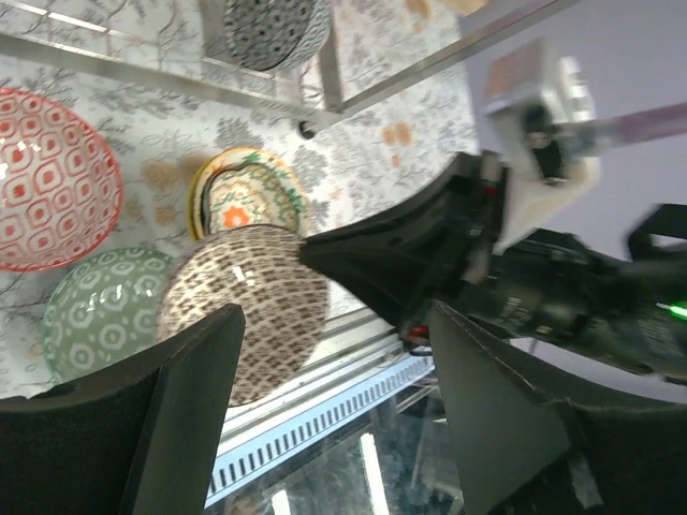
Tell me the along-axis distance from the gripper's tips to the green bowl. [mm] A rough figure will do. Answer in JSON.
=> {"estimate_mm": 99}
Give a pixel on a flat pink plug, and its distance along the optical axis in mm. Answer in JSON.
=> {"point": null, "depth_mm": null}
